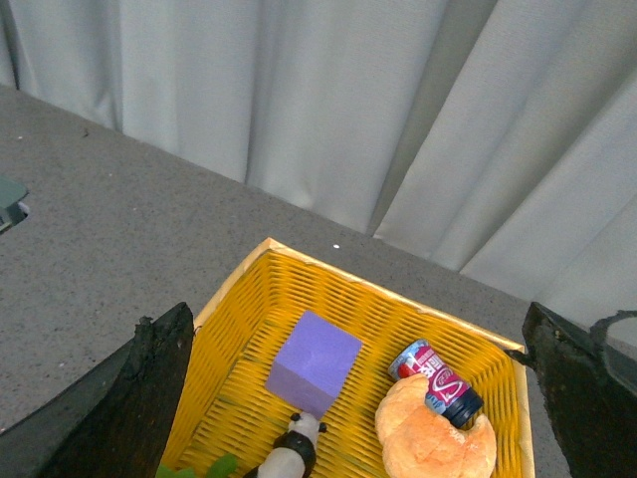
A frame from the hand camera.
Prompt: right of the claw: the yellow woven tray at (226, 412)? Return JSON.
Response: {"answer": false}

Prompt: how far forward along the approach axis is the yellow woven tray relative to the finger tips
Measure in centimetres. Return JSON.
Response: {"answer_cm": 14}

